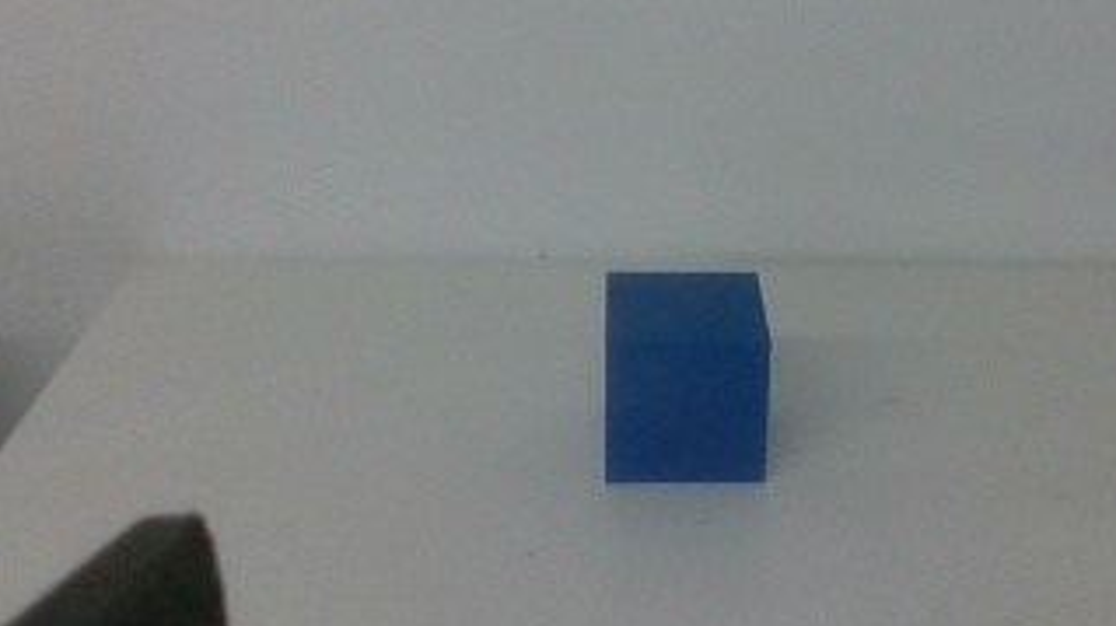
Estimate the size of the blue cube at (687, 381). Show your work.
Real size ≈ 6.8 cm
Edge pixels: (687, 274), (687, 480)
Size in the image = 480 − 274 = 206 px
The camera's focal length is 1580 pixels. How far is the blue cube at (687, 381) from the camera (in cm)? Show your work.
Distance from the camera = focal length × real size ÷ size in the image = 1580 × 6.8 ÷ 206 = 52.2 cm
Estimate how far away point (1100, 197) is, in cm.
64.2
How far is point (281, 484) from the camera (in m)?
0.501
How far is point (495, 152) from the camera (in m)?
0.636
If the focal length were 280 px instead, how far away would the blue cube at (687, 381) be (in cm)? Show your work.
Distance from the camera = focal length × real size ÷ size in the image = 280 × 6.8 ÷ 206 = 9.2 cm
